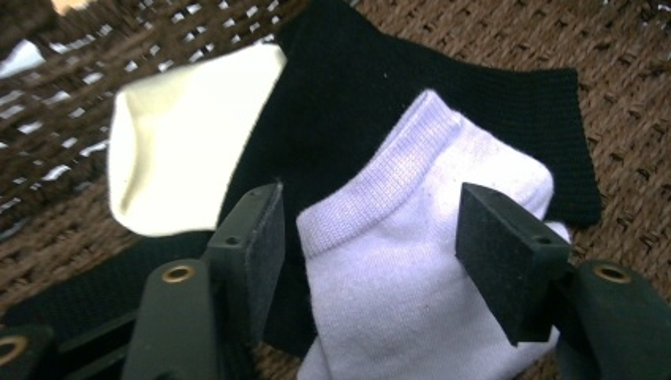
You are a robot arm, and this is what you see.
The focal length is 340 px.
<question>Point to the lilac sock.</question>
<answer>column 396, row 277</answer>
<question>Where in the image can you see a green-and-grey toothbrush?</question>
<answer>This image doesn't seem to have a green-and-grey toothbrush in it.</answer>
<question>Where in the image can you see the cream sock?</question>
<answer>column 182, row 159</answer>
